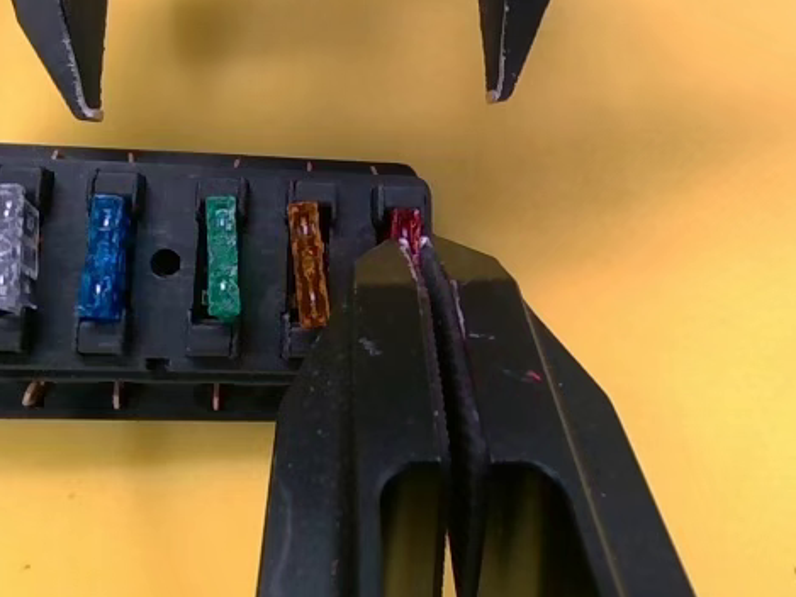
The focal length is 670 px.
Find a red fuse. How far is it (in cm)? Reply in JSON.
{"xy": [309, 250], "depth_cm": 10.5}
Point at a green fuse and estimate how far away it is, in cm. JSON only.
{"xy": [223, 250], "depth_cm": 10.1}
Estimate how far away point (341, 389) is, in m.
0.066
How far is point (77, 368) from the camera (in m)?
0.096
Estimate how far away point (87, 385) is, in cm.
10.8
